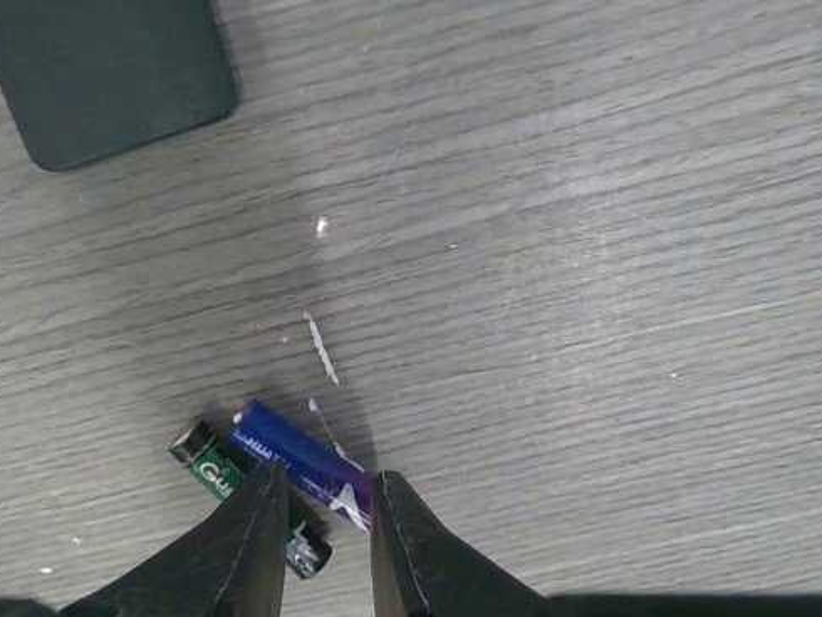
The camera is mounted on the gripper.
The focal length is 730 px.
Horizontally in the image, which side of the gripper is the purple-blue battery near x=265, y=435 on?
left
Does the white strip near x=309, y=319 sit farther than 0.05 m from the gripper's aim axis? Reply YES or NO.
NO
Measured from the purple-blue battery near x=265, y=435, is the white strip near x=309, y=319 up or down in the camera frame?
up
